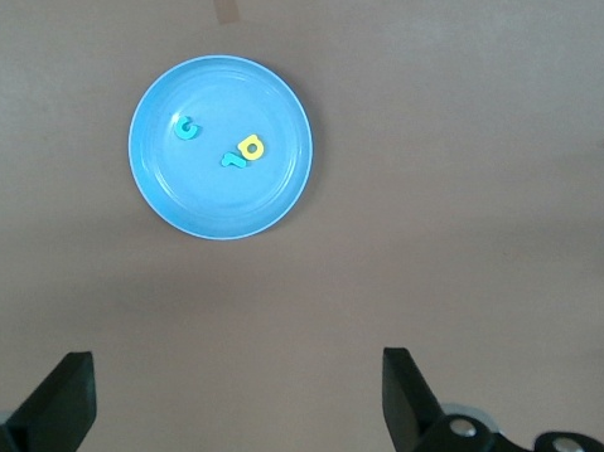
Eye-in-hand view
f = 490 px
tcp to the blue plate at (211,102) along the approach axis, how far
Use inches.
around 14.9 in

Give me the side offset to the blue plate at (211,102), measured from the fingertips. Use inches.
left by 2.2 in

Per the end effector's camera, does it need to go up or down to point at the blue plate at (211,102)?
up

